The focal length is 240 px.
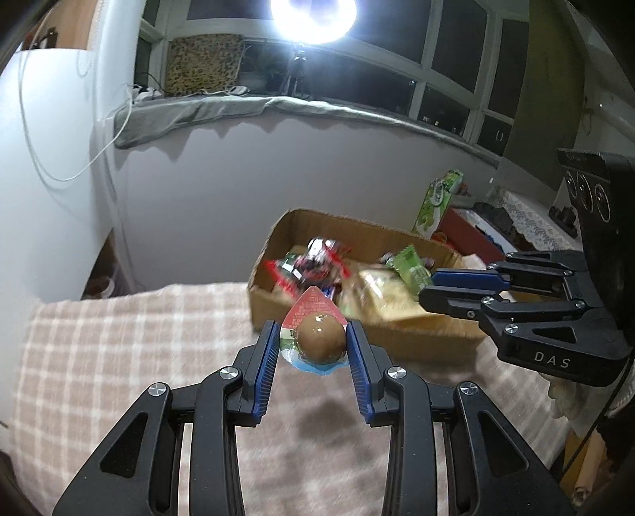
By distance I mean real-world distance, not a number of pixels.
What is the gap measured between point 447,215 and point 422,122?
110.0 centimetres

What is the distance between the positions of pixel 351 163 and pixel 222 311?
60.0 cm

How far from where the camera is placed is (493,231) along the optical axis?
766 mm

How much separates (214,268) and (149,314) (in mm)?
550

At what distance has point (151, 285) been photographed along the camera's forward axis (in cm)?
71.2

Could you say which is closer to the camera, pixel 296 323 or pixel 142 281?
pixel 296 323

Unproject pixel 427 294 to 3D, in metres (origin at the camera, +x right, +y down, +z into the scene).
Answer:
(0.071, 0.019, 0.140)

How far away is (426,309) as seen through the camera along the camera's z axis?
142 mm

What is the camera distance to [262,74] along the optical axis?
0.88m

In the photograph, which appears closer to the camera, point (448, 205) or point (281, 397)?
point (281, 397)

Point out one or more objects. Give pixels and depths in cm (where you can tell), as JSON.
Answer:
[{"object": "bright ring light", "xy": [313, 17]}, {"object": "open cardboard box", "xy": [356, 233], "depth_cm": 34.3}, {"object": "green carton", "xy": [439, 201], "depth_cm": 82.4}, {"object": "packaged brown egg", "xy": [321, 338], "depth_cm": 11.3}, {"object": "green candy packet", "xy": [410, 267]}, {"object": "beige checked cloth", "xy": [119, 349], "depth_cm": 18.9}]

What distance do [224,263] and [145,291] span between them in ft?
1.06

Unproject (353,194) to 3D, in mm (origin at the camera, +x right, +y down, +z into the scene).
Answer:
(129, -225, 762)

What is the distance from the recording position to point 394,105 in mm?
1313

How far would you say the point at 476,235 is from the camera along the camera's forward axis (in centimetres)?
69.5

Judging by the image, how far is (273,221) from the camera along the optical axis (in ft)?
2.39

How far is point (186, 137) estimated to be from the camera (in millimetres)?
485
